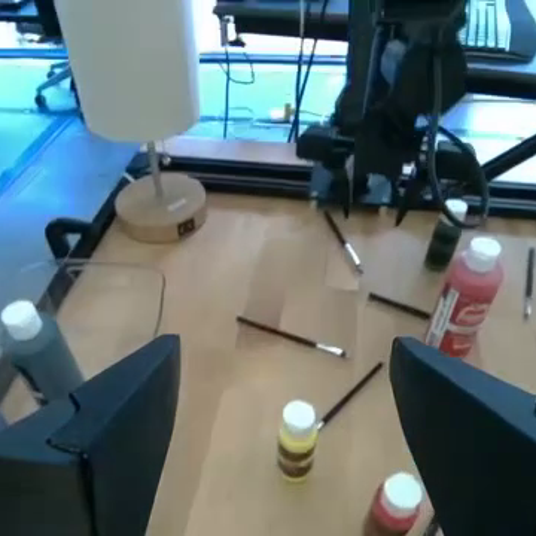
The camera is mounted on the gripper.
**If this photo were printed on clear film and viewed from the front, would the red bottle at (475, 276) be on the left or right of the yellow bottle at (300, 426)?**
right

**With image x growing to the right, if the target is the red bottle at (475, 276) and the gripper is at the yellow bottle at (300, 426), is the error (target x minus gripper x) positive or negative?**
positive

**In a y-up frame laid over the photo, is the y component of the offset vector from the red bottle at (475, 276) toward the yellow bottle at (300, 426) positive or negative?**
negative

